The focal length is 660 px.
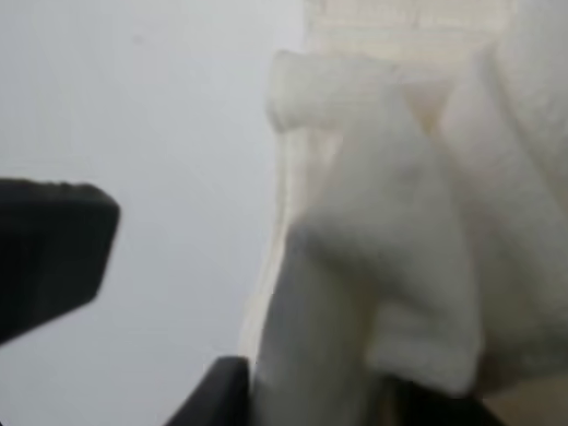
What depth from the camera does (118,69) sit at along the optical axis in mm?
268

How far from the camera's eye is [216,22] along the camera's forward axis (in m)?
0.219

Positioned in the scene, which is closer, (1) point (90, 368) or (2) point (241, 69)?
(2) point (241, 69)

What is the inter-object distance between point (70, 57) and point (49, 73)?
0.076 feet

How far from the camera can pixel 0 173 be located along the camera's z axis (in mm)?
369

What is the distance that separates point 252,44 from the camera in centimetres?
20.8

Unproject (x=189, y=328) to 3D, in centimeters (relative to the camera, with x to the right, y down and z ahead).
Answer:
(-3.7, 4.5, 26.1)

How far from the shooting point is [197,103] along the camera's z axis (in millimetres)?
234

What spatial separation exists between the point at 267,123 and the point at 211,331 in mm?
86

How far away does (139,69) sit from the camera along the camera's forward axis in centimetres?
25.7

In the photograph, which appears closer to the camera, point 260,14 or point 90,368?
point 260,14

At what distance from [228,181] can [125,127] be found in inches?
2.58

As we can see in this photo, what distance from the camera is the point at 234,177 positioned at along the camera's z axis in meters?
0.226

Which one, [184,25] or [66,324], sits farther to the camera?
[66,324]

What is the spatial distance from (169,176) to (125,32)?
5.9 cm

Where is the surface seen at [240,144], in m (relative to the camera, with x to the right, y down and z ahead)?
(-0.014, -0.023, 0.220)

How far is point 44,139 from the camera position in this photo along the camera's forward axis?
1.068ft
